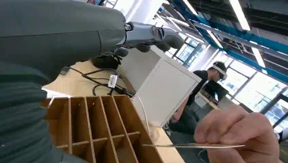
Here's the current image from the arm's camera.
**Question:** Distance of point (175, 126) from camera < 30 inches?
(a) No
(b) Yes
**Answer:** (a) No

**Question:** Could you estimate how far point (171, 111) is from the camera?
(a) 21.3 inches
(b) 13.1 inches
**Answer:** (a) 21.3 inches

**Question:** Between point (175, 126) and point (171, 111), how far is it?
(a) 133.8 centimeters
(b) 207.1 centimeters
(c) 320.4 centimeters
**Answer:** (a) 133.8 centimeters

